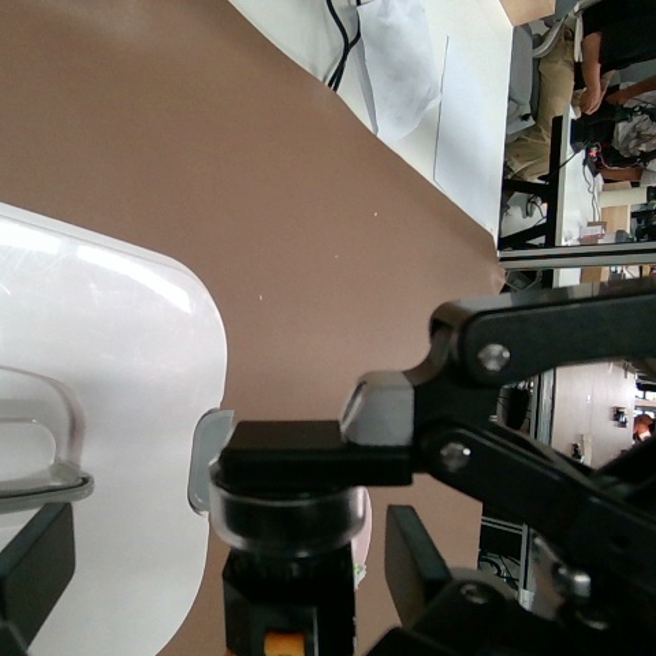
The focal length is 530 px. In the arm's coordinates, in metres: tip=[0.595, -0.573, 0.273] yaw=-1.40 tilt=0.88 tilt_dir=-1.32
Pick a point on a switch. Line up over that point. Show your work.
Switch: pixel (284, 602)
Spot straight below the gripper: (229, 534)
Error right in the image ≈ -0.001 m
Error up in the image ≈ -0.014 m
Image right, in the arm's axes = (cos(yaw), sin(yaw)) = (cos(-1.40), sin(-1.40)) = (0.170, -0.985)
Image up, in the arm's axes = (-sin(yaw), cos(yaw)) = (0.985, 0.170)
Move = error right * image right + error up * image up = -0.001 * (0.170, -0.985) + (-0.014) * (0.985, 0.170) = (-0.014, -0.001) m
New position = tip + move = (0.595, -0.573) + (-0.014, -0.001) = (0.581, -0.574) m
Length of the move = sqrt((-0.014)^2 + (-0.001)^2) = 0.014 m
Lined up to begin with (within 0.02 m)? 0.014 < 0.02, so yes
